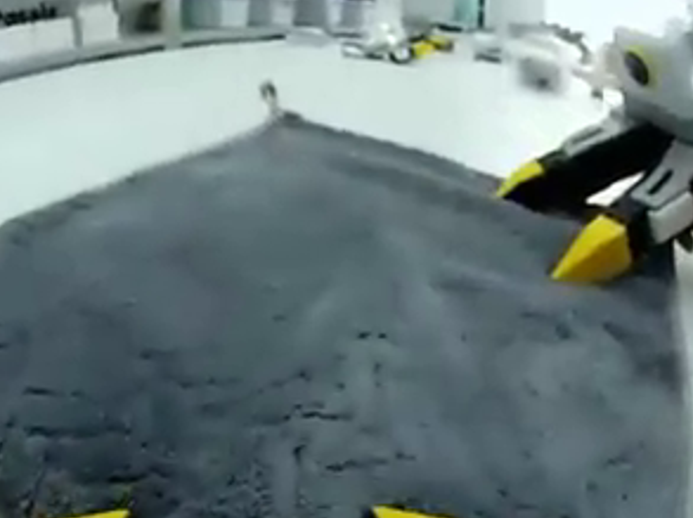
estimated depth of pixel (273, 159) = 342 mm
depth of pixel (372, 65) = 1047 mm
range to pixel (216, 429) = 130 mm
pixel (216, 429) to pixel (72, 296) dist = 90 mm
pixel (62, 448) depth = 115 mm
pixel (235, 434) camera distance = 130 mm
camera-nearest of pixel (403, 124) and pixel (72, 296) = pixel (72, 296)
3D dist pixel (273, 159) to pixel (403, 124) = 262 mm
